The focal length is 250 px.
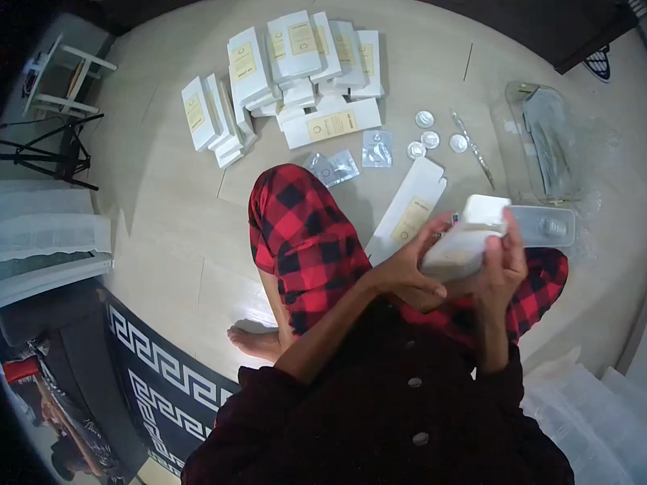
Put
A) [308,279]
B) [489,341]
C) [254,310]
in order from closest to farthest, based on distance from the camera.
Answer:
[489,341] < [308,279] < [254,310]

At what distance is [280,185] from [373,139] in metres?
0.21

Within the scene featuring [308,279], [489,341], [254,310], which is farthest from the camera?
[254,310]

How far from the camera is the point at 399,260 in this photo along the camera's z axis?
0.33 metres

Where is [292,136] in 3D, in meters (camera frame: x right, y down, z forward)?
(-0.070, -0.219, 0.482)

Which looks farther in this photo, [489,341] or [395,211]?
[395,211]

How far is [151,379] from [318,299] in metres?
0.87

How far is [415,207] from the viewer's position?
463 millimetres

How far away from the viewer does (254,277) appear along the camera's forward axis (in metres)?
0.55

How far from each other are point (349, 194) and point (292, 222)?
0.523 feet

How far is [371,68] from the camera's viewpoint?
42.2 cm

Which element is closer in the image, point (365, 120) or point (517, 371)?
point (517, 371)

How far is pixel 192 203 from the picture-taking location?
56.3 centimetres

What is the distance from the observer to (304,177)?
432 mm

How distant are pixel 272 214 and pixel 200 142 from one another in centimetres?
24.5

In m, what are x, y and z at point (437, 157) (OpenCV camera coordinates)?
(0.225, -0.176, 0.445)

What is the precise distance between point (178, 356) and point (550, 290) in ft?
3.24

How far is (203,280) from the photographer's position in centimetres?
57.6

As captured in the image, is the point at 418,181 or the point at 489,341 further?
the point at 418,181

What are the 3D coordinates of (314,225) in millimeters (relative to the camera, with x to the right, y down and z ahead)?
(-15, -27, 399)

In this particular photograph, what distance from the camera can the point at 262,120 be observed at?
0.51 meters

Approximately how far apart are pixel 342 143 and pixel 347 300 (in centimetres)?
32.3

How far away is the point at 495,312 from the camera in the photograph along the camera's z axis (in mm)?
245
